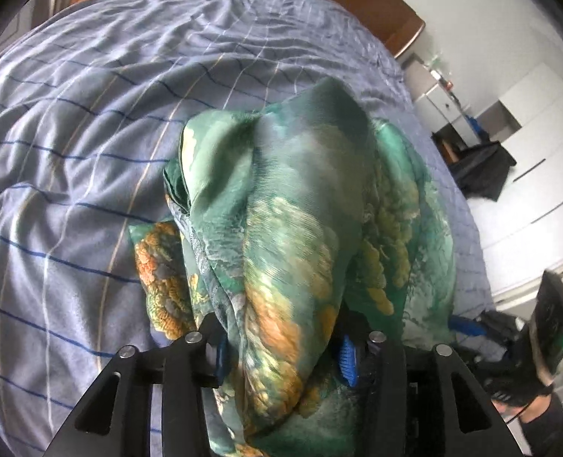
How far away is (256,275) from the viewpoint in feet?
0.257

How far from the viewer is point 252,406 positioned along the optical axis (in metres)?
0.069

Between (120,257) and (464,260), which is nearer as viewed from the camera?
(120,257)

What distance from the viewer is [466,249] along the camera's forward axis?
40.3 cm

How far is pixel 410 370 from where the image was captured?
61 mm

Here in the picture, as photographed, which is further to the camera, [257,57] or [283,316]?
[257,57]

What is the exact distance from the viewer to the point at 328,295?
78mm

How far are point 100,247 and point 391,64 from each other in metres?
1.496

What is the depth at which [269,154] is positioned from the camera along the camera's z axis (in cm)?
9.0

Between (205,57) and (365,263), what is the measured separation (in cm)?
28.9

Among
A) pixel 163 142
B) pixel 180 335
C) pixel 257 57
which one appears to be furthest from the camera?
pixel 257 57

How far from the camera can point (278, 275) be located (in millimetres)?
76

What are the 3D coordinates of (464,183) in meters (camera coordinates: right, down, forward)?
(1.577, -0.408, 1.517)

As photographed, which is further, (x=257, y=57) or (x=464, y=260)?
(x=464, y=260)

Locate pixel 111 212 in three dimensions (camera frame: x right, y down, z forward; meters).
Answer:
(-0.112, -0.012, 0.123)

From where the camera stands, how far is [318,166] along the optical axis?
83 mm

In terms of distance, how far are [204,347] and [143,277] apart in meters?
0.058

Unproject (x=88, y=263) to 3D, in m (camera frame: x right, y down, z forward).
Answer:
(-0.112, 0.019, 0.098)

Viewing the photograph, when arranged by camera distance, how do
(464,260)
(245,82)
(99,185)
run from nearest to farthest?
(99,185) < (245,82) < (464,260)

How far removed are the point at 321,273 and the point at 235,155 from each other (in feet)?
0.217

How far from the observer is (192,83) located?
0.201m

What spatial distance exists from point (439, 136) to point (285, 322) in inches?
97.61

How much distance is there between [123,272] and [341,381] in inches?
4.89
